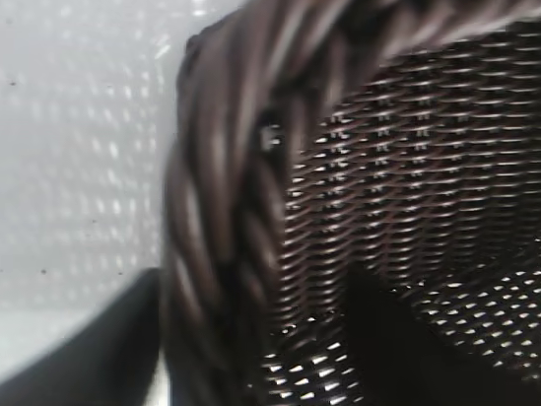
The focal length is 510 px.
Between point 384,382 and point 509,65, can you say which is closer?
point 384,382

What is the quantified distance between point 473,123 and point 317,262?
0.281 feet

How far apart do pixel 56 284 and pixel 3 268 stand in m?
0.02

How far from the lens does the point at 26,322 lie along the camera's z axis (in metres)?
0.17

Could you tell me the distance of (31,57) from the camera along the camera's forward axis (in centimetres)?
13.6

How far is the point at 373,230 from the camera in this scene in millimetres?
216

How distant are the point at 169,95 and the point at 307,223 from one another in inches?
3.16

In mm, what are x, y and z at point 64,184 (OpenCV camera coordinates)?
(-66, -6, 157)

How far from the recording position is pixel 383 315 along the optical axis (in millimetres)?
97

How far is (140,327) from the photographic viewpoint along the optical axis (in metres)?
0.09

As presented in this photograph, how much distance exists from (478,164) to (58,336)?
0.18 meters

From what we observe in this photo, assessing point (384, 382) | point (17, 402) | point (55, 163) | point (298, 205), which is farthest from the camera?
point (298, 205)

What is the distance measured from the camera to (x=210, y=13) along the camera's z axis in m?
0.15

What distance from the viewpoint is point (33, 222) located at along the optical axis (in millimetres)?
158

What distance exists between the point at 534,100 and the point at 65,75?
172 millimetres

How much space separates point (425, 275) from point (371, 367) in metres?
0.14

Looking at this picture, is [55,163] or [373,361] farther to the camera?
[55,163]

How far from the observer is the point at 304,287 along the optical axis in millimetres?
224

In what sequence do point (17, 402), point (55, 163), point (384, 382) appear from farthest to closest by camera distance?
point (55, 163) > point (384, 382) > point (17, 402)

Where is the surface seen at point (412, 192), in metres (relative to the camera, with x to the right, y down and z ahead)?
(0.058, -0.004, 0.209)

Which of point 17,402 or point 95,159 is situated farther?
point 95,159

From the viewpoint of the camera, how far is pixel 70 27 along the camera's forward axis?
13.7 cm

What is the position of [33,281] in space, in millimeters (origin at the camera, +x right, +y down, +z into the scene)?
(-80, 26, 168)
